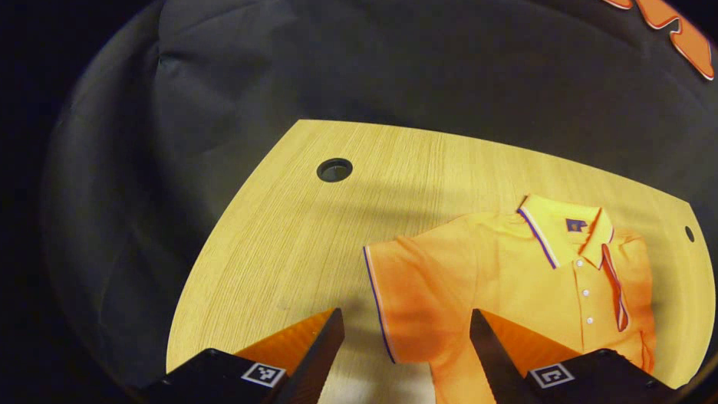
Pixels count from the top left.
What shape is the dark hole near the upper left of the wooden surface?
Round

Which object has the greater depth, pixel <526, 207> or pixel <541, 151>?
pixel <541, 151>

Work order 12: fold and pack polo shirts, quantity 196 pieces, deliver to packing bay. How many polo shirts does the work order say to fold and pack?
196 pieces

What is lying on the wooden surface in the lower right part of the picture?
It is a short-sleeved polo shirt.

Give me the depth of the wooden table near <284, 238>.
32.6 centimetres

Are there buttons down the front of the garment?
Yes, there are.

Which one is closer to the lens, the orange shirt near <530, 284> or the collar near <564, 226>, in this image?
the orange shirt

how far the orange shirt near <530, 284> from the wooden table near <284, 238>
33.1 centimetres

